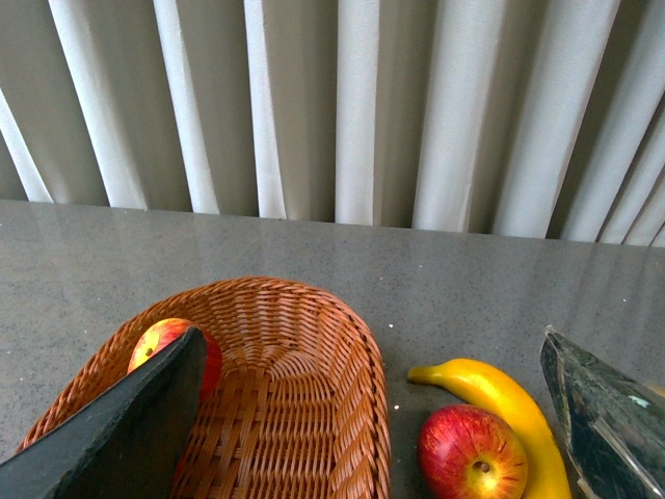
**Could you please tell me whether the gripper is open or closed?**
It is open.

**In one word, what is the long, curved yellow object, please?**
Banana

**Depth order question: does the basket apple located at (159, 335) come after the point at (73, 336) going away from the camera? Reply YES or NO.**
NO

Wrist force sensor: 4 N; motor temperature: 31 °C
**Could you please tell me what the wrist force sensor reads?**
The wrist force sensor reads 4 N.

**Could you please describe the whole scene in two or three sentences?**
A brown wicker basket with a red and yellow apple inside sits on a speckled grey surface. More fruit lies on the surface to the right of the basket. Pale, pleated curtains hang in the background.

